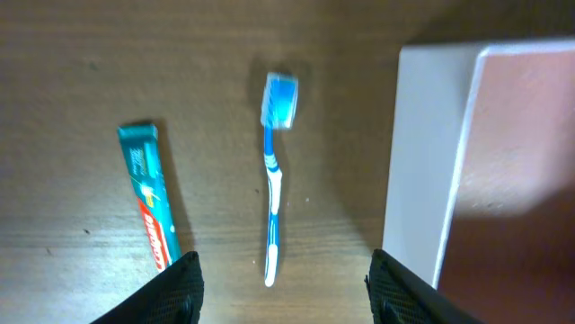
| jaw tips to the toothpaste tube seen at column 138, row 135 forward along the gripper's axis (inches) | 5.5 |
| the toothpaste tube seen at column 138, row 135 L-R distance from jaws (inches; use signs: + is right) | -4.5 |
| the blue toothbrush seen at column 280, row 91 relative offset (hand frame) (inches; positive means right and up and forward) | (-0.2, 1.1, 5.2) |
